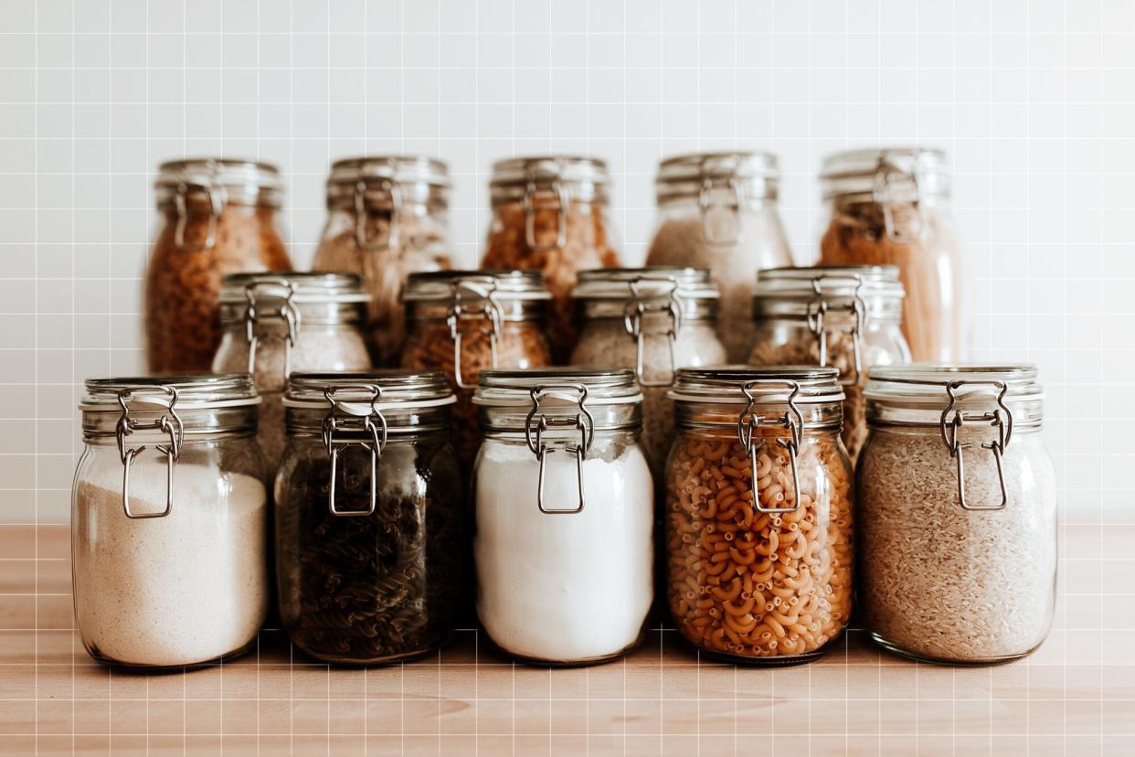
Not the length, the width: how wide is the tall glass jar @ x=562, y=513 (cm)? 10 centimeters
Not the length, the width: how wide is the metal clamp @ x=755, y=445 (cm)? 4 centimeters
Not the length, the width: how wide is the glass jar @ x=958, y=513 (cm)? 11 centimeters
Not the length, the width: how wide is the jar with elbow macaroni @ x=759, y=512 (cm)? 10 centimeters
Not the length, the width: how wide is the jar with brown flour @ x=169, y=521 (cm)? 11 centimeters
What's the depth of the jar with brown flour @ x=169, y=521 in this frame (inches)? 34 inches
